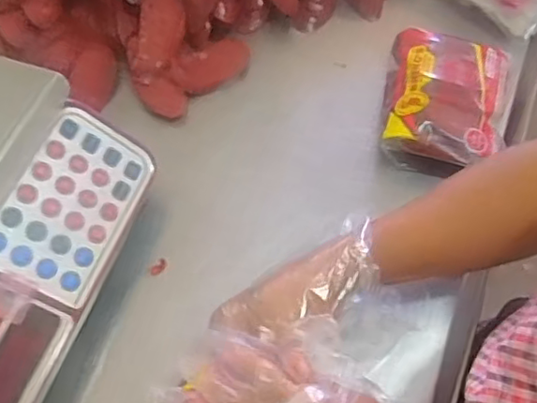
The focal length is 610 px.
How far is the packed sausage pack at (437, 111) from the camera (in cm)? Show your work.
Edge pixels: (444, 34), (444, 177)
True size ~ 12.8 cm
Size in the image = 177 - 34 = 143 px
Depth = focal length * true size / size in the image = 610 * 12.8 / 143 = 54.6 cm
